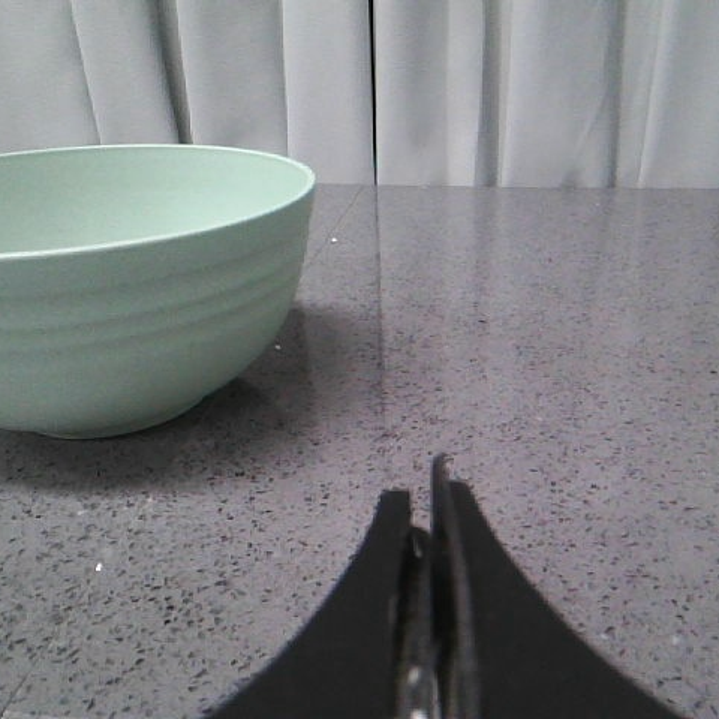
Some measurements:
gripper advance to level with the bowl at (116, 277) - 12.6 cm
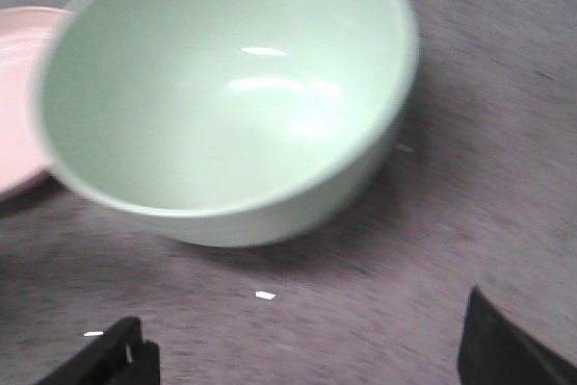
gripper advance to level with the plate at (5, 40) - 35.9 cm
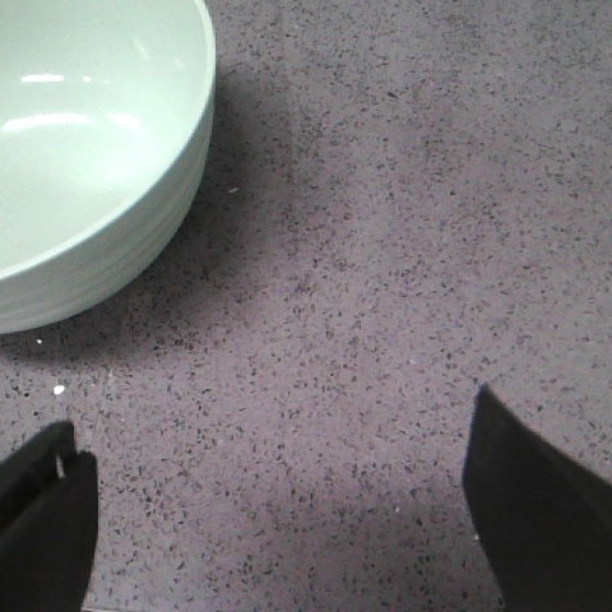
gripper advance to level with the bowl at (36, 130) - 24.5 cm
